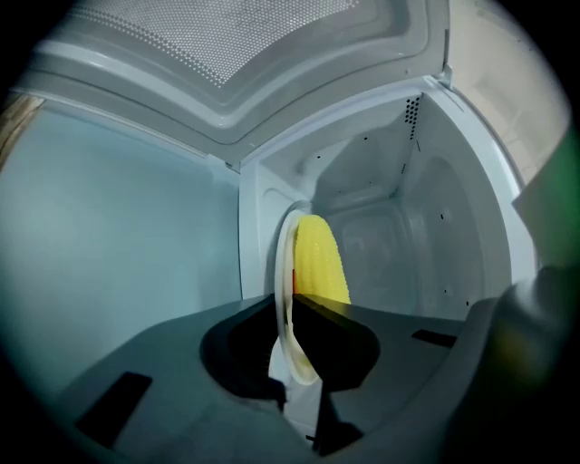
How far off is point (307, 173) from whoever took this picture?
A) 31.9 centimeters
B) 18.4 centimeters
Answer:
B
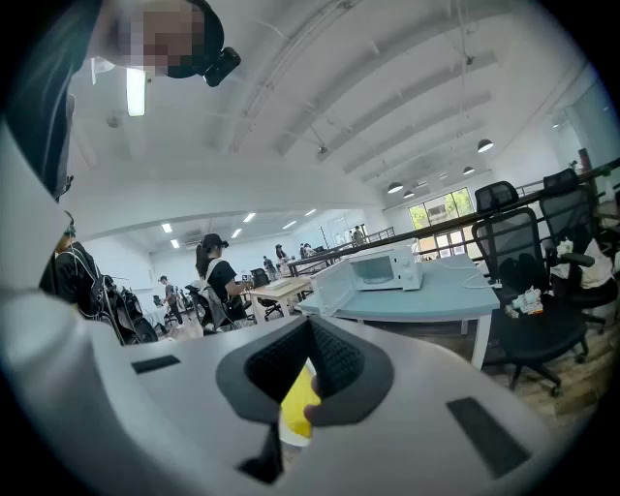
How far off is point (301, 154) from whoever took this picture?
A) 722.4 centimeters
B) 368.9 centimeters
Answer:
B
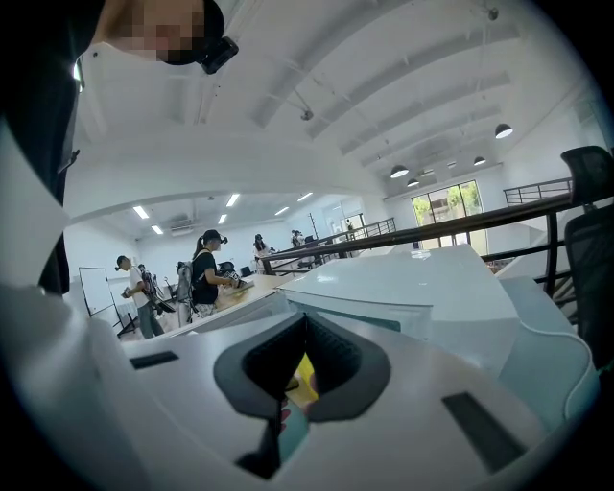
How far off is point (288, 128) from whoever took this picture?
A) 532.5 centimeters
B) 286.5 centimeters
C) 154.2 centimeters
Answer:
B
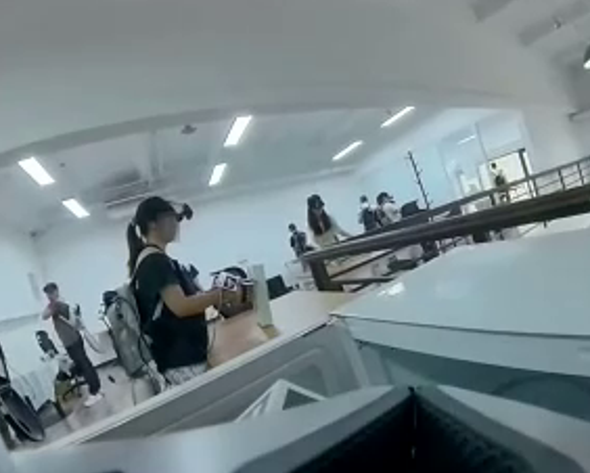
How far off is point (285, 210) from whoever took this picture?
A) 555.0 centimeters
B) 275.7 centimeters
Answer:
A
